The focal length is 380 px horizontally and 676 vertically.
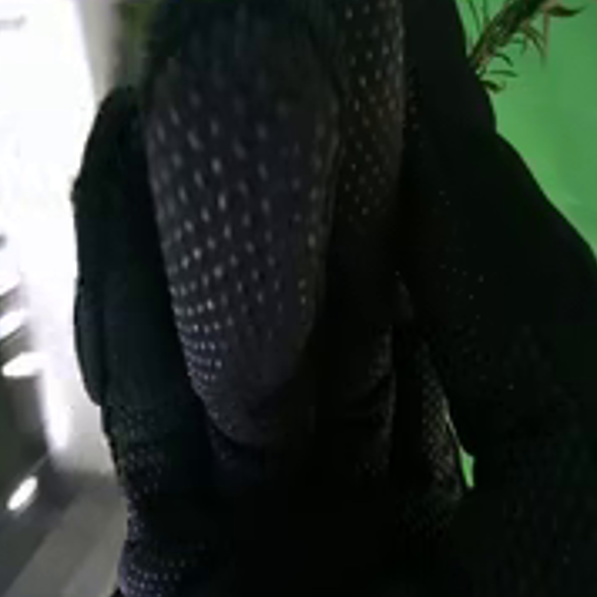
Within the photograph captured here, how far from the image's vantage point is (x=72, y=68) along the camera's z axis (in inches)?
103.68

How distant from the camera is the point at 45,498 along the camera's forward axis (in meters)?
3.35

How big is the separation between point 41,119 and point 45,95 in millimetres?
108

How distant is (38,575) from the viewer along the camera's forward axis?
2885 mm

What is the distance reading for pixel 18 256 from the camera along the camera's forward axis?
3.03 m

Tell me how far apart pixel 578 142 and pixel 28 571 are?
367.2cm

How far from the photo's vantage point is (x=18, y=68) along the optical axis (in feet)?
8.75

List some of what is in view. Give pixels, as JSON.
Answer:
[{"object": "foliage", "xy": [538, 1]}]

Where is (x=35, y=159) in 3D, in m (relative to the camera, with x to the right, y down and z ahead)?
(-2.005, -0.596, 2.805)

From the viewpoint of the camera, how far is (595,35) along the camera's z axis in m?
0.95

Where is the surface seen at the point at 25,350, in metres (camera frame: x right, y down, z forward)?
(-2.369, 0.254, 3.230)

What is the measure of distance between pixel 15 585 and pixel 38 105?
2.02 m

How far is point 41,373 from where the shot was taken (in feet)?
10.64

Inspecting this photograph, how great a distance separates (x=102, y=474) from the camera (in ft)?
10.89

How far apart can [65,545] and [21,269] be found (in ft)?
4.30
